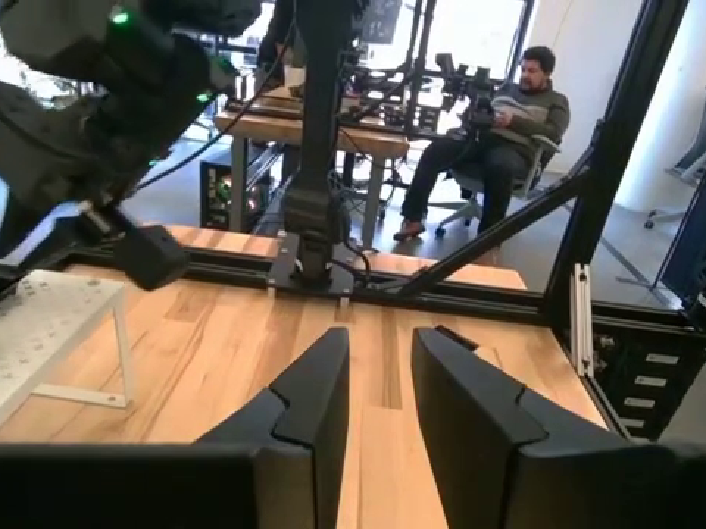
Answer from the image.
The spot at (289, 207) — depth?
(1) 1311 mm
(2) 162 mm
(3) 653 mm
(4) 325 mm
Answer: (3)
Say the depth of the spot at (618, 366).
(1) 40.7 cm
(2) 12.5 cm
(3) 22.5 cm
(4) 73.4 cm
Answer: (4)
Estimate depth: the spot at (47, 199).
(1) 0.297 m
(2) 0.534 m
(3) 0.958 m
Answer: (1)
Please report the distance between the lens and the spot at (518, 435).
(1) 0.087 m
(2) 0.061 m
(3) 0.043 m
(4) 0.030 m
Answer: (2)
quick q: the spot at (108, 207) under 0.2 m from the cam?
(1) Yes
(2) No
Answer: (2)
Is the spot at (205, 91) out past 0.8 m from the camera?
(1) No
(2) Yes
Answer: (1)
